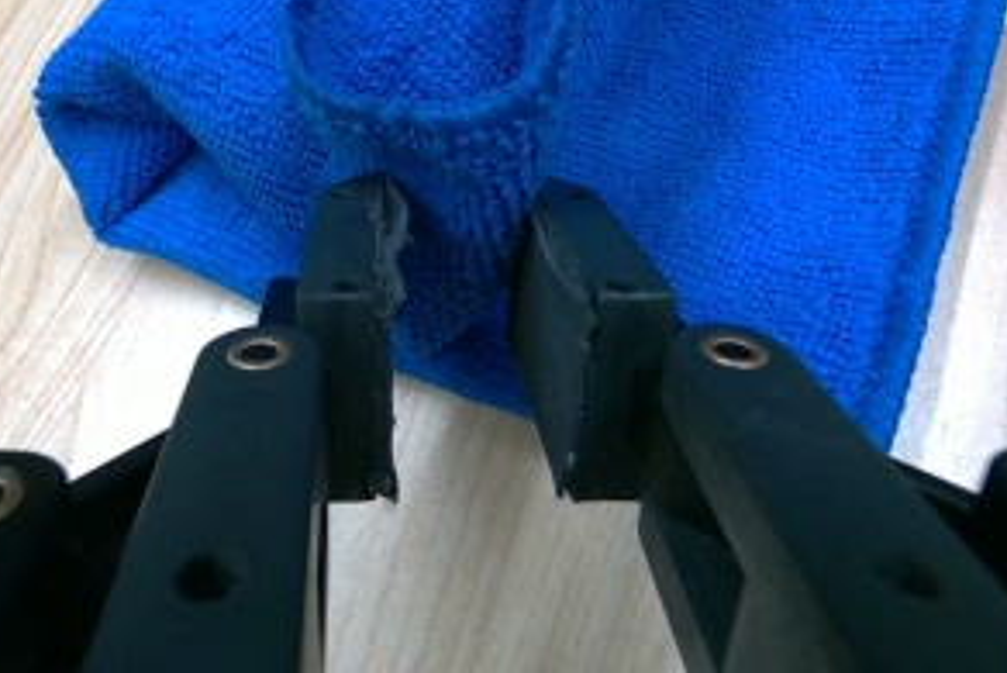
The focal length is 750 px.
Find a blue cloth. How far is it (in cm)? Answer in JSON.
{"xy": [681, 25], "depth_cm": 13.5}
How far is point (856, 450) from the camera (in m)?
0.060
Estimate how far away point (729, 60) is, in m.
0.131
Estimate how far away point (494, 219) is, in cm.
9.4
